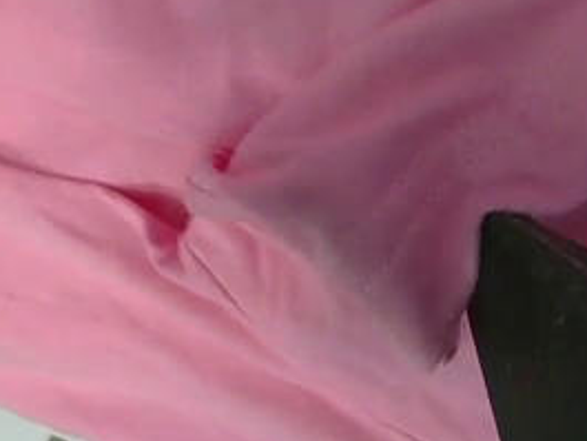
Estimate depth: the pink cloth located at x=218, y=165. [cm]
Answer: 18.6cm
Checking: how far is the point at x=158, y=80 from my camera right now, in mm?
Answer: 189mm
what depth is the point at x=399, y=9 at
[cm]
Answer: 15.6cm
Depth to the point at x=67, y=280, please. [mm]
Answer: 233mm
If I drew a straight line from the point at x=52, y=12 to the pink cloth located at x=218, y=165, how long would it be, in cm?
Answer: 5.2cm
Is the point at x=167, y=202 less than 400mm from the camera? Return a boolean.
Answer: True
